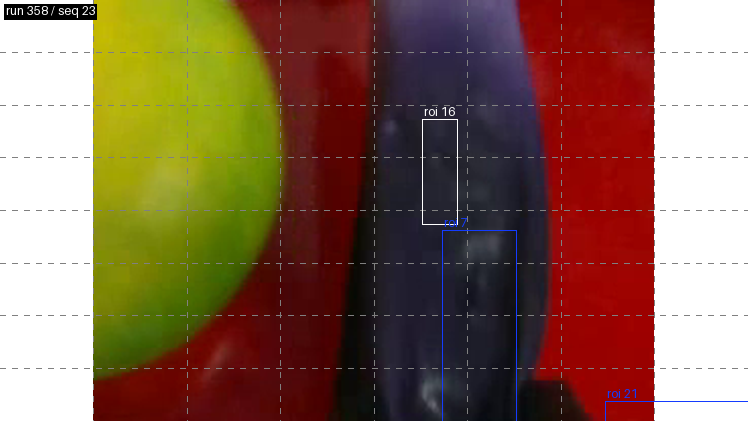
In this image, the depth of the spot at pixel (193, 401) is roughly 0.241 m.
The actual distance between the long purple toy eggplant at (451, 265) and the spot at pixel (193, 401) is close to 0.078 m.
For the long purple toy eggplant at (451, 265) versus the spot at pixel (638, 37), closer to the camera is the long purple toy eggplant at (451, 265).
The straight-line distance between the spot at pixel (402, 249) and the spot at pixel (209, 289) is 0.037 m.
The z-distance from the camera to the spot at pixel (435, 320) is 0.185 m.
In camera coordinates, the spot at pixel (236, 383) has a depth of 0.243 m.
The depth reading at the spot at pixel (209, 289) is 0.205 m.
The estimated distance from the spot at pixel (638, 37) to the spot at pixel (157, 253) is 0.123 m.
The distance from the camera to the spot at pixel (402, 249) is 0.187 m.
